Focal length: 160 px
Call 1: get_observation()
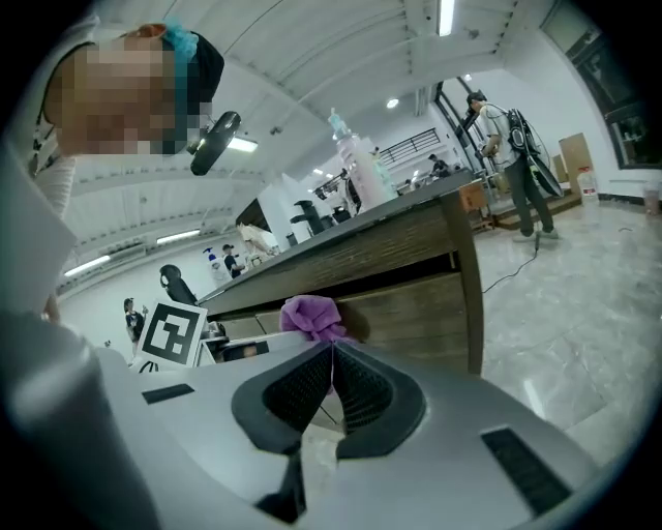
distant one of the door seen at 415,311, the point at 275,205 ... The point at 275,205.
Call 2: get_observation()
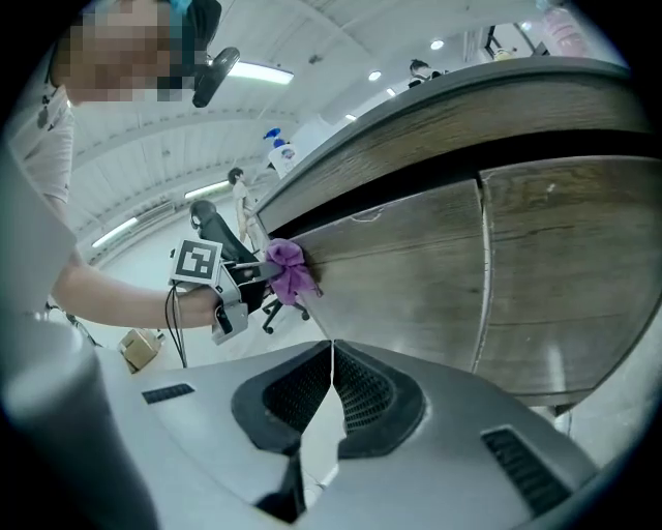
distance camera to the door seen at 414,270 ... 7.5 inches.
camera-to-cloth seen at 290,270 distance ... 12.1 inches.
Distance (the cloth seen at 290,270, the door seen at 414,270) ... 8.8 inches.
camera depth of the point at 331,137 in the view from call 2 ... 6.0 inches.
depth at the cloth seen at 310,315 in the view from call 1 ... 7.5 inches.
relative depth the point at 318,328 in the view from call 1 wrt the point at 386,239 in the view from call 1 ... 1.2 inches.
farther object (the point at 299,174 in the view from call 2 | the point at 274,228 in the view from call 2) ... The point at 274,228 in the view from call 2.
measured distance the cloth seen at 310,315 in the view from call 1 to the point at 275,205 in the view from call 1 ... 160.4 inches.
